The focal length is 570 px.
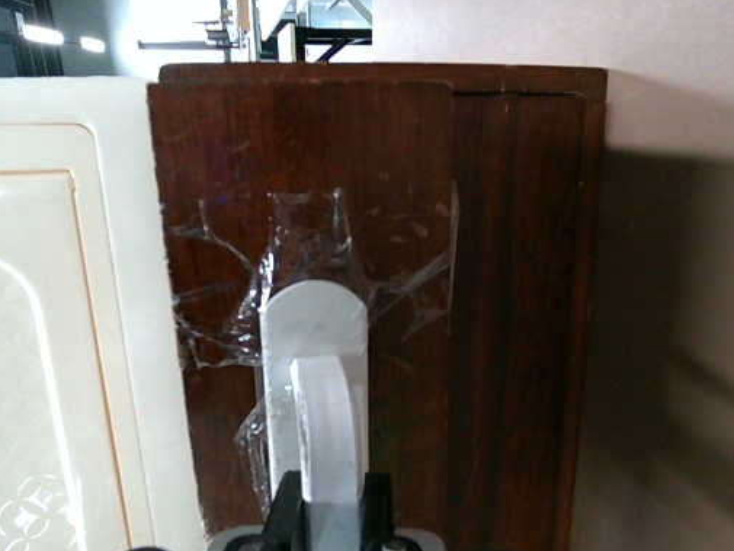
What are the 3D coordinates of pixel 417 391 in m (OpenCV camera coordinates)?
(0.016, 0.036, 0.174)

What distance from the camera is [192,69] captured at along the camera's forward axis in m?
0.16

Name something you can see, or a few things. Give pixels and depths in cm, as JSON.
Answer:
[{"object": "white loop handle", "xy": [317, 390], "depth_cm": 14.8}]

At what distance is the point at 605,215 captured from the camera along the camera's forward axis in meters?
0.29

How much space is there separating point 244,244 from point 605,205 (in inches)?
8.12

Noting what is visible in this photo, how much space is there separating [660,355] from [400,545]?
0.19 m

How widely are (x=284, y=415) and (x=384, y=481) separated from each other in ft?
0.11

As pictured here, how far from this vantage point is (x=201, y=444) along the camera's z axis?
6.68 inches

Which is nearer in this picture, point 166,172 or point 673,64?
point 166,172

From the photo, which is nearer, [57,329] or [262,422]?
[262,422]

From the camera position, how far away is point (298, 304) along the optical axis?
158 millimetres

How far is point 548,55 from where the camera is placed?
12.95 inches

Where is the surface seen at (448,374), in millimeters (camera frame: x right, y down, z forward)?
(25, 31, 174)

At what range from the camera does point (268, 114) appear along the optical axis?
5.82 inches

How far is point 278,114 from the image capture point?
14.8cm

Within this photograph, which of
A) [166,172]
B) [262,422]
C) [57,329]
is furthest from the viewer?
[57,329]

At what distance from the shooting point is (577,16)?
30.0 cm

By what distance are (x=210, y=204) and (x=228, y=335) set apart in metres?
0.04
